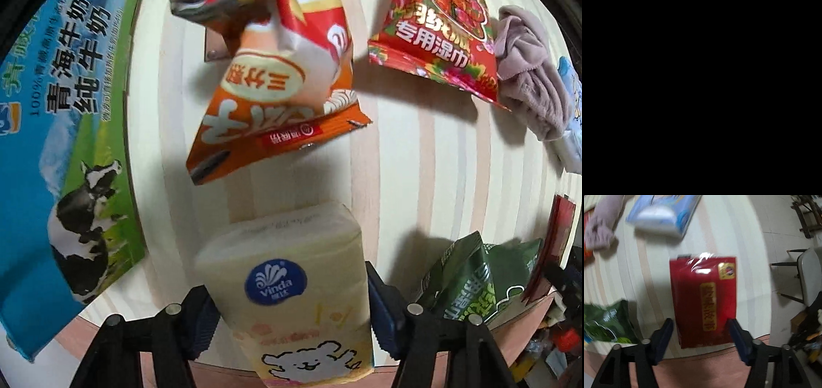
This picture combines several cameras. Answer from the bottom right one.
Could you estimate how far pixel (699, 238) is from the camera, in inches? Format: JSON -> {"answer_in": 3.7}
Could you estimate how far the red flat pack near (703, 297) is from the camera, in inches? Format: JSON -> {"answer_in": 4.0}
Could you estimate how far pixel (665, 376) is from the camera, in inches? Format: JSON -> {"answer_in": 5.1}
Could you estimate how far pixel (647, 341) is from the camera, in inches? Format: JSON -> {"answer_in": 2.7}
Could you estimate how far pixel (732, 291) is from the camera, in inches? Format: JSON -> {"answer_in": 4.1}
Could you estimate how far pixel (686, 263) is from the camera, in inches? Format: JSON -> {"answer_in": 3.7}
